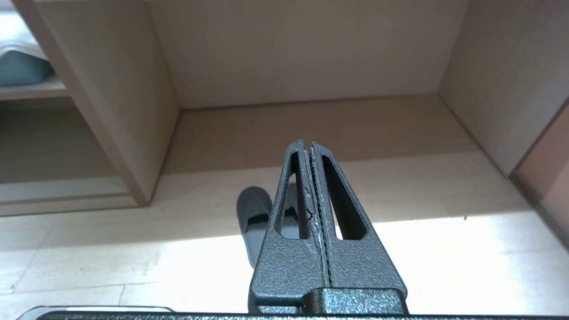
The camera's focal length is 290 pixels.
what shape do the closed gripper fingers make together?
they make a tall, narrowing wedge, a bit like a triangle with its tip cut off.

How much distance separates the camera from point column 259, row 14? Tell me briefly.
About 102.9 cm.

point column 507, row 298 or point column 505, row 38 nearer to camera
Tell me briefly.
Point column 507, row 298 is in front.

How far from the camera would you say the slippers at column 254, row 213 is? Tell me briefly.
About 85.8 cm from the camera.

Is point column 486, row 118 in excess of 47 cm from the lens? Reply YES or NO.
YES

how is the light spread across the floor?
the front of the floor is brightly lit, while the back part is in shadow.

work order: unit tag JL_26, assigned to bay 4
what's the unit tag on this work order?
it's JL_26

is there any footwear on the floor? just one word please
yes

